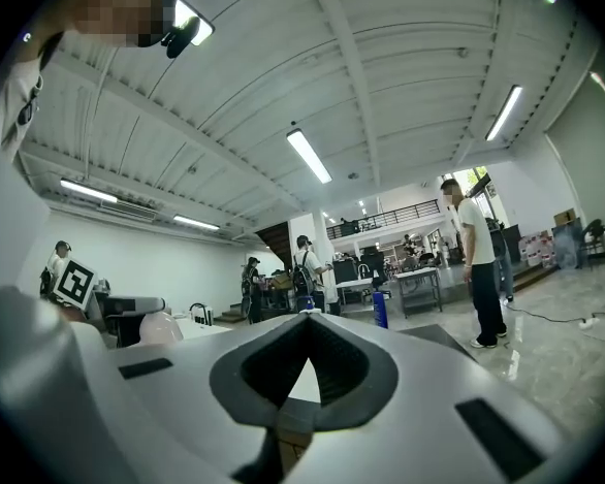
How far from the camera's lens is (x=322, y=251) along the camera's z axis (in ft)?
12.460

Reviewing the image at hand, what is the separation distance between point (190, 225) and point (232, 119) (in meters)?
4.044

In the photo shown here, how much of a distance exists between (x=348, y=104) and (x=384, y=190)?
7.256ft

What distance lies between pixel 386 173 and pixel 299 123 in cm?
236.5

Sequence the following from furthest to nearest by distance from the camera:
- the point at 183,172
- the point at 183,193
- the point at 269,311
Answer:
the point at 269,311 > the point at 183,193 > the point at 183,172

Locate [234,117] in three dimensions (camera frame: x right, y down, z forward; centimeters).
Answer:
(-86.1, -156.7, 156.6)

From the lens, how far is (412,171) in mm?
2931

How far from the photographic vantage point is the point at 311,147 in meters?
1.856

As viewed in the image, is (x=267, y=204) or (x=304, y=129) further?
(x=267, y=204)

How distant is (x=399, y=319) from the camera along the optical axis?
2508 mm

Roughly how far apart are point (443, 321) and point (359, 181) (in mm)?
3277

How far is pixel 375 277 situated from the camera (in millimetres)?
3257

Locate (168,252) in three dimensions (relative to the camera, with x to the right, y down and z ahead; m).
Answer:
(-4.028, 0.320, 3.897)

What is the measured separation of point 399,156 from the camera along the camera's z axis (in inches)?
100.10

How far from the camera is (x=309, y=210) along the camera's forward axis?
4.061 metres

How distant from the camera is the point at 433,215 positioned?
4.078 meters

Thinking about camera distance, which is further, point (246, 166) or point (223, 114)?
point (246, 166)

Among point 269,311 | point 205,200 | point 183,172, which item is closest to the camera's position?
point 183,172

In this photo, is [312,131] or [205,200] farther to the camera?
[205,200]

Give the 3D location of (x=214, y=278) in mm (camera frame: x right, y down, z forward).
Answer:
(-3132, 1284, 5075)

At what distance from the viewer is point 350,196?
11.820ft

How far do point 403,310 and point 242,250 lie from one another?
5894 mm

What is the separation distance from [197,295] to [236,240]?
2.403 meters
